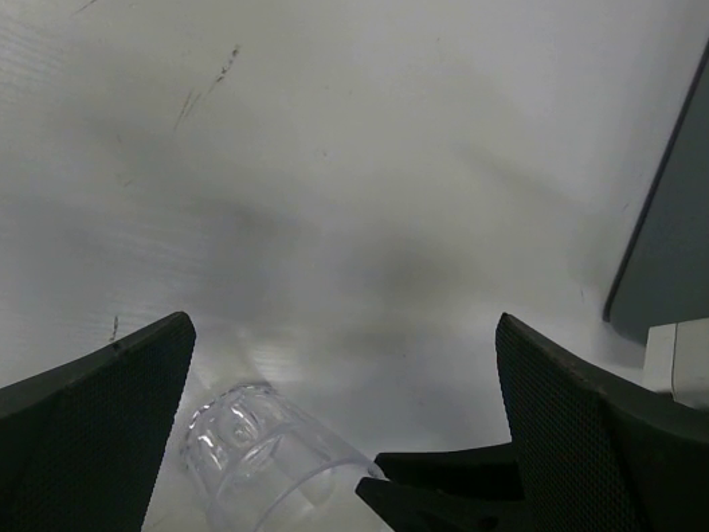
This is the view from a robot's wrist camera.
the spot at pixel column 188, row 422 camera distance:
284 mm
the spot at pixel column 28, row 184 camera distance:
205 mm
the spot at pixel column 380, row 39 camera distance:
280 mm
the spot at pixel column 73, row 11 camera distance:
195 mm
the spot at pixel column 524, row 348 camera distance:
119 mm
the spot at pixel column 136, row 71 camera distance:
214 mm
